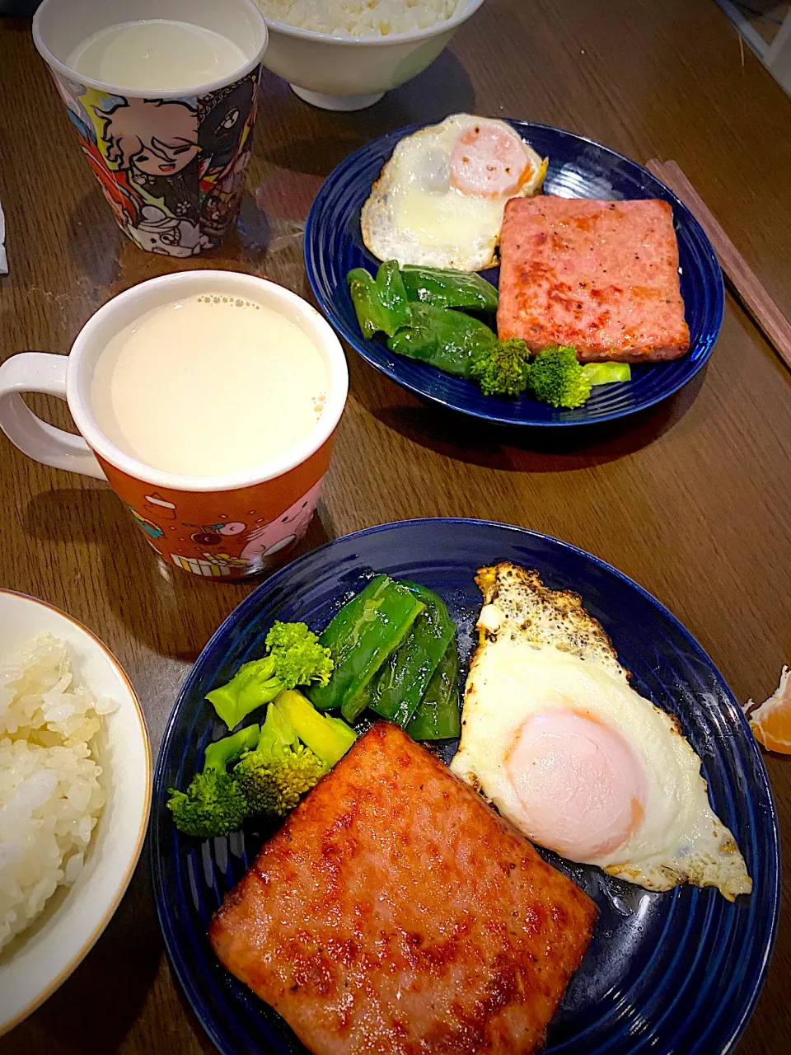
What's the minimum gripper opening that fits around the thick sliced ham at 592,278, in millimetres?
roughly 94 mm
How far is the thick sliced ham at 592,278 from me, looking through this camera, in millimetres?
roughly 489 mm
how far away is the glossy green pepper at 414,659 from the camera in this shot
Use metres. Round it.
roughly 0.38 m
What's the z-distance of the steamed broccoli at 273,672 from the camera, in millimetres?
roughly 360 mm
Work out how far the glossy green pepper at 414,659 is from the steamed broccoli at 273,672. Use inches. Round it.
roughly 2 in
